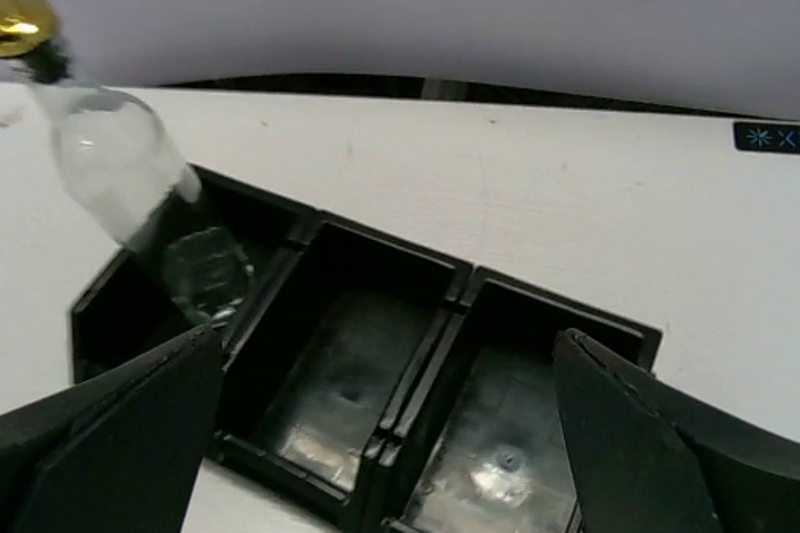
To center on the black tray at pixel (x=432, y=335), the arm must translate right.
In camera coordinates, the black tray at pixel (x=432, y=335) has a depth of 37.9 cm.
